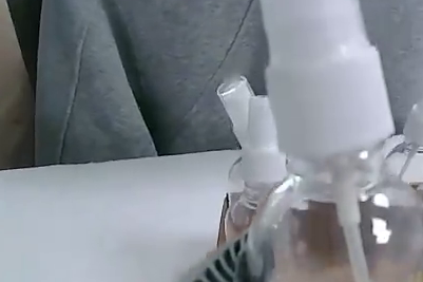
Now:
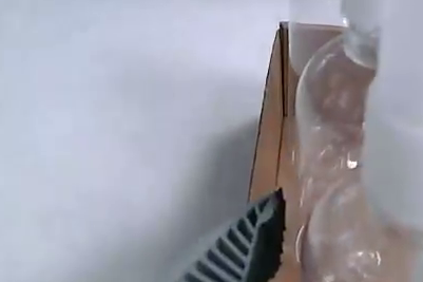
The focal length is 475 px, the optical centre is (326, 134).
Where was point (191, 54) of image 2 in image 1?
[157, 201]
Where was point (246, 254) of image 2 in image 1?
on the gripper
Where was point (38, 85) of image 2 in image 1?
[45, 236]
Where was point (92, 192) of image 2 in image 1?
out of view
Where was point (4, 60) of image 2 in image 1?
[17, 223]
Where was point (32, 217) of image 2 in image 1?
out of view
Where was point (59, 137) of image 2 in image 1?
[66, 270]
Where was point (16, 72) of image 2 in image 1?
[27, 230]
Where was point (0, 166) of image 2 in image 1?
out of view
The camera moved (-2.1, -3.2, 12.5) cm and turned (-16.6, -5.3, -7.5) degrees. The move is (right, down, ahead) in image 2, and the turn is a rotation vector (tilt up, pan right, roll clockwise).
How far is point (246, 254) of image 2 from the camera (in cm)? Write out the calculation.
Same point in image 1: it moves with the camera, so can't triangulate
Estimated depth: about 10.6 cm
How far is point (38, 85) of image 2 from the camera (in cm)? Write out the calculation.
Same point in image 1: (45, 236)
Lens distortion: small
Corrected for the turn = (45, 236) rotated by (16.6, 5.3, 7.5) degrees = (102, 63)
Disparity in x = 102 - 38 = 64 px
Pixels from centre = 102 - 326 = -224 px
Depth = (focal length * move right - pixels from centre * move ahead) / disparity = (475 * (-2.1) - (-224) * 12.5) / 64 = (-997.5 - (-2800)) / 64 = 1802.5 / 64 = 28.2 cm
